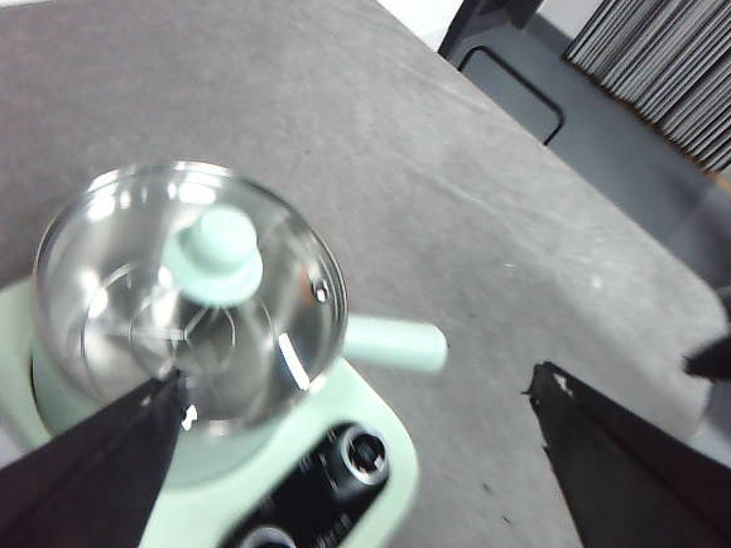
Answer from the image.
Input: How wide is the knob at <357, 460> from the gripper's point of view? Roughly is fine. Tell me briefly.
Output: 39 mm, roughly.
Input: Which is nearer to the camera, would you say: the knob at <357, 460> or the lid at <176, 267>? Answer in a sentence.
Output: That would be the lid.
